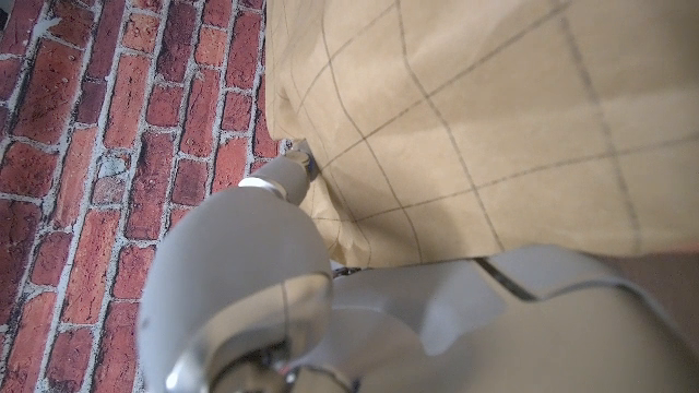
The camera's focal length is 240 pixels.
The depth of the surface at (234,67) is 20.7 in.
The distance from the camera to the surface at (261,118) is 20.2 in.
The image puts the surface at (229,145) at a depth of 19.3 in.
